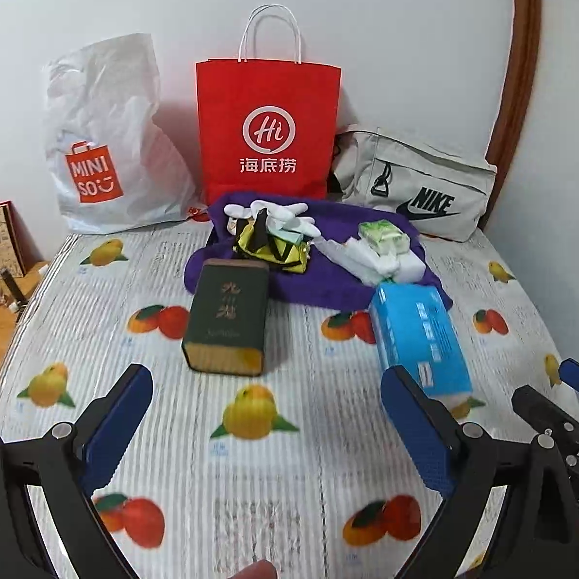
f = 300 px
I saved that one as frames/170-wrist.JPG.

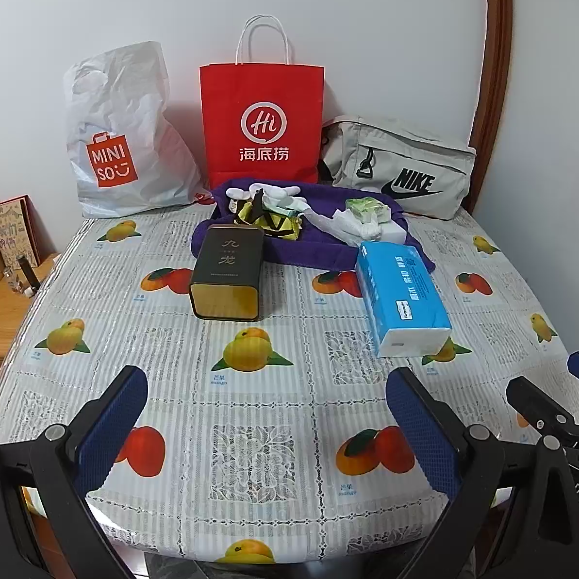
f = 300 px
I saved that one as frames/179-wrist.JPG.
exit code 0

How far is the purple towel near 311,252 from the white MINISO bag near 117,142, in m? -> Approx. 0.364 meters.
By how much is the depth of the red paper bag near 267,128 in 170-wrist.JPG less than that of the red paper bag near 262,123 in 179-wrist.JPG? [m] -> 0.065 meters.
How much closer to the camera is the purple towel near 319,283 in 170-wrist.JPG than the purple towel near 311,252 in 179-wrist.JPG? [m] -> 0.057 meters.
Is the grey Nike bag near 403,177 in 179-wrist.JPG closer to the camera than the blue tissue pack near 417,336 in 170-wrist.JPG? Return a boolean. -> False
